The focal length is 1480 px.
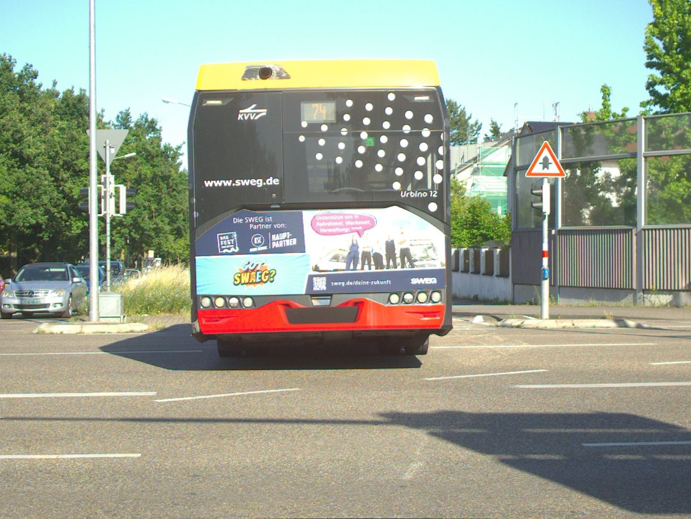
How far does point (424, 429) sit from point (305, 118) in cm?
409

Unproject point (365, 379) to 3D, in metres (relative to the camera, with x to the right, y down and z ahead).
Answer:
(0.19, 1.15, 14.22)

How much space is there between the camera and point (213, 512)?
8020 mm

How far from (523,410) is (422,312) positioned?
2.21m

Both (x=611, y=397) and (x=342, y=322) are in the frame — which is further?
(x=342, y=322)

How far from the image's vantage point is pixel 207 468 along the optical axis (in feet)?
30.7

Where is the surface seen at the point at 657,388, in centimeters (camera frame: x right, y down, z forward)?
(281, 115, 1332)

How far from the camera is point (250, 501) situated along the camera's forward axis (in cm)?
829

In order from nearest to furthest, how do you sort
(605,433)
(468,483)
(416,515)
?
(416,515) → (468,483) → (605,433)

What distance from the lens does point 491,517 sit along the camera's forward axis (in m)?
7.82

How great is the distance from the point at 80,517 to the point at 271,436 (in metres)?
2.85

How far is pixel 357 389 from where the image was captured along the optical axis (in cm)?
1336

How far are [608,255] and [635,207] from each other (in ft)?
5.73

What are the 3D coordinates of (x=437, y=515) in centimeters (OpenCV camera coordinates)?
(49, 136, 791)

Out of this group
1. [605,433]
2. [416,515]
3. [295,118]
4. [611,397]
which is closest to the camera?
[416,515]

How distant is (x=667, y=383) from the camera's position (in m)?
13.7

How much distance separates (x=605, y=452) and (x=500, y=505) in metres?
2.01

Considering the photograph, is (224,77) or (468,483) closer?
(468,483)

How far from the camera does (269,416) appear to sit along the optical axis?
11.6 m

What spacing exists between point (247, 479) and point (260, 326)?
496cm

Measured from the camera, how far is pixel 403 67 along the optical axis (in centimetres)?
1395

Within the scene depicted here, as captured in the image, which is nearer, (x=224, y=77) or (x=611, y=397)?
(x=611, y=397)

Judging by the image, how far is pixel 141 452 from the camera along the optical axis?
9.92 m
